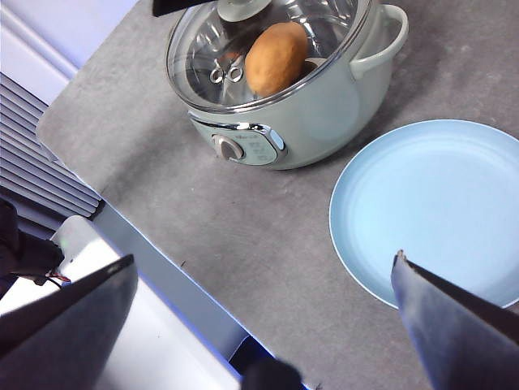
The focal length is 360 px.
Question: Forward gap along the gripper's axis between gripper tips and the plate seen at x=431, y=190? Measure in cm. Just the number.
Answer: 23.5

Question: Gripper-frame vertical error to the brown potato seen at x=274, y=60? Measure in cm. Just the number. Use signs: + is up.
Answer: 6.3

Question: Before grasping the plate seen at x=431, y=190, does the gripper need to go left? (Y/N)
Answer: N

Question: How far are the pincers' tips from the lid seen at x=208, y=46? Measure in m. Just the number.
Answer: 0.397

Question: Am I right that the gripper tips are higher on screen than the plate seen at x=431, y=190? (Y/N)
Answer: N

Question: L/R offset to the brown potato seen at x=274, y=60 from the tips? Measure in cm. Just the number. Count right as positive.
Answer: 1.0

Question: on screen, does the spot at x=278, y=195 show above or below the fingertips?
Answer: above

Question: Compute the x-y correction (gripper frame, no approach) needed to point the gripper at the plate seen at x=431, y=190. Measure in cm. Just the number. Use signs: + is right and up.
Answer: [17.0, -6.0]

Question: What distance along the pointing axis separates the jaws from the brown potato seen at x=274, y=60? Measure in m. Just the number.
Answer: 0.324

